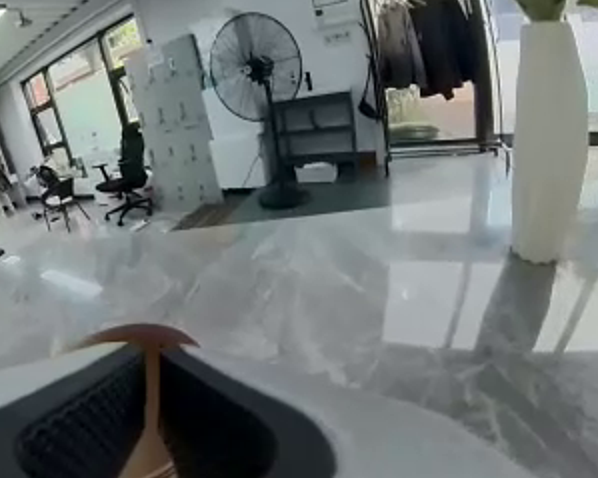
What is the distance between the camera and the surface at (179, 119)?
around 108.2 in
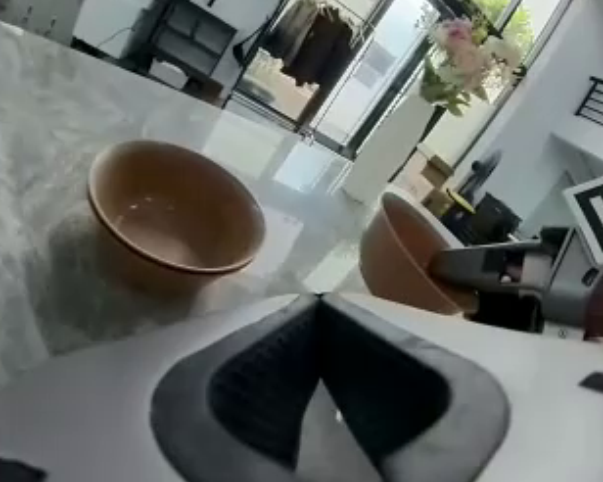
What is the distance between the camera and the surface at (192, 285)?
around 7.0 in
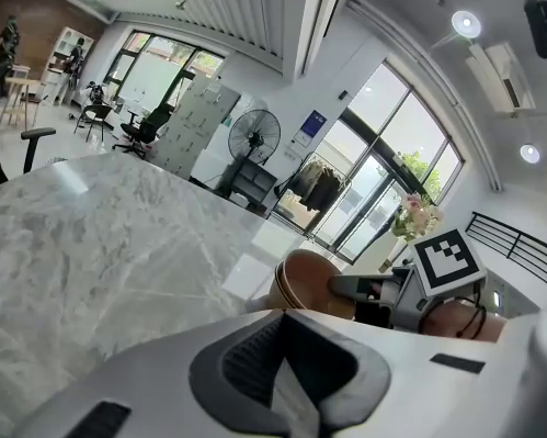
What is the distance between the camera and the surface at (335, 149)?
around 123.6 in
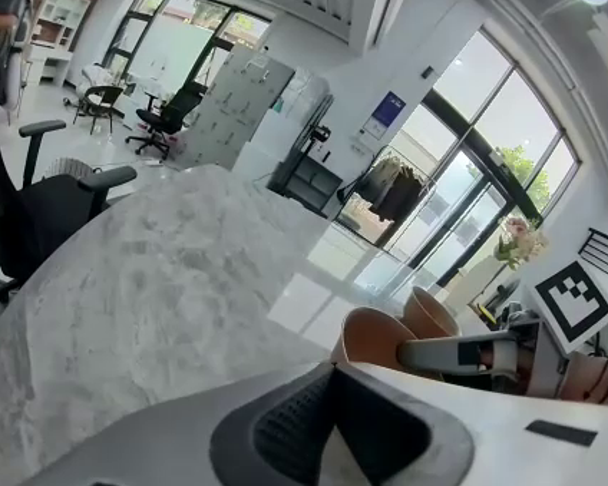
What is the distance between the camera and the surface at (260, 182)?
around 108.9 in
